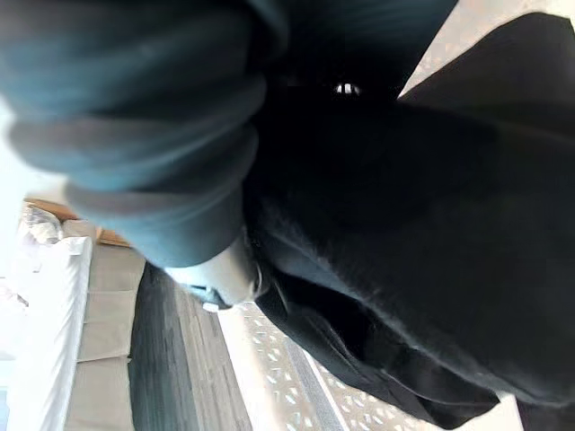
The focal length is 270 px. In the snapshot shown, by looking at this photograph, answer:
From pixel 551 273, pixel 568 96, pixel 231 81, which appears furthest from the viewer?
pixel 568 96

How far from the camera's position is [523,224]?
0.302ft

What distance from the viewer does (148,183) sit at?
64 millimetres

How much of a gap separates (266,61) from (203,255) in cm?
5.7

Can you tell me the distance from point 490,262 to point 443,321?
2.7 cm

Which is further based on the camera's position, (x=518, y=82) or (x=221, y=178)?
(x=518, y=82)

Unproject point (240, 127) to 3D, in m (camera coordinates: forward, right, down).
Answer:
(0.072, -0.011, -0.026)

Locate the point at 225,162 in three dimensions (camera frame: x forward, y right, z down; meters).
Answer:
(0.071, -0.014, -0.017)

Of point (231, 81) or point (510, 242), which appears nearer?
point (231, 81)

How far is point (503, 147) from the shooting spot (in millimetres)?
101

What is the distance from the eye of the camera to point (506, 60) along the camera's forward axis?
136mm

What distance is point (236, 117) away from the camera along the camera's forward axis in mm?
65

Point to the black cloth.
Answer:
[430, 224]

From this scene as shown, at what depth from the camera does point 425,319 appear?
0.08 m

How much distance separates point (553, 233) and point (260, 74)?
0.11 metres

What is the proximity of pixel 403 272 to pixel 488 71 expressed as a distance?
126mm

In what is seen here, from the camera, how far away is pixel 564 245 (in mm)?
88

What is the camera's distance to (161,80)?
0.168 ft
